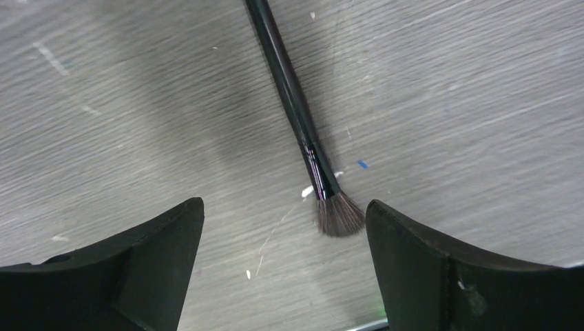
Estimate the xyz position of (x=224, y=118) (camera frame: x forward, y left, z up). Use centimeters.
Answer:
(15.8, 3.4, 2.7)

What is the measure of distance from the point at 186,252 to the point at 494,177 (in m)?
0.19

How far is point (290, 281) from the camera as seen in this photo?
0.735ft

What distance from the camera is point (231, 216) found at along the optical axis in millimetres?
189

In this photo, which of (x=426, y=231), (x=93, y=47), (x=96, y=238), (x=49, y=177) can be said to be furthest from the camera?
(x=96, y=238)

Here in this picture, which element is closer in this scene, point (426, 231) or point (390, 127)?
point (426, 231)

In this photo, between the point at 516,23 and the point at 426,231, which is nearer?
the point at 426,231

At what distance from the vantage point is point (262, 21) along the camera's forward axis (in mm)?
133

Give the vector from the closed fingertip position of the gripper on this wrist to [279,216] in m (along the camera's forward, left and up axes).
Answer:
(0.043, 0.003, -0.012)

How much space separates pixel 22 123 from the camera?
0.493ft

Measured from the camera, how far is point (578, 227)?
0.715 ft

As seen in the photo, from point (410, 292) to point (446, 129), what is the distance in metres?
0.11

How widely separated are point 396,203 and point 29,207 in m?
0.23

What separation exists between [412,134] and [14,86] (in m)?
0.20

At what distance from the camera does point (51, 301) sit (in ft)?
0.18

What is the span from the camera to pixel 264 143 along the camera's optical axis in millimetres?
166

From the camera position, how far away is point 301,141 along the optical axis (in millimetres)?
164

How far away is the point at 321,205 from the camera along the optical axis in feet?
0.61

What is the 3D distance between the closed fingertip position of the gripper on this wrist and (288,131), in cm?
4.1

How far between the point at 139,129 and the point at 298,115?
0.08 m

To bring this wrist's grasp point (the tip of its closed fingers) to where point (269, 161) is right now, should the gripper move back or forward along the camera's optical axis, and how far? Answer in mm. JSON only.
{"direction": "forward", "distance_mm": 23}

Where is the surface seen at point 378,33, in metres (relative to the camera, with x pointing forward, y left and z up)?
(0.142, -0.043, 0.065)

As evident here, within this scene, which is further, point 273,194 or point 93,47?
point 273,194

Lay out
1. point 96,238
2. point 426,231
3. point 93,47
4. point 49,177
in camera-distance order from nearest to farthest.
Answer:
point 426,231
point 93,47
point 49,177
point 96,238

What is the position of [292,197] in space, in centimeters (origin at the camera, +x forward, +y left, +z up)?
(18.6, -0.2, -1.8)

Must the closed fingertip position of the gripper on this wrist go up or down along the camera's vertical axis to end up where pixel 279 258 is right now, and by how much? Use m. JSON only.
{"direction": "down", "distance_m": 0.046}

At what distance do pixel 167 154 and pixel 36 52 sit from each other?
0.07 meters
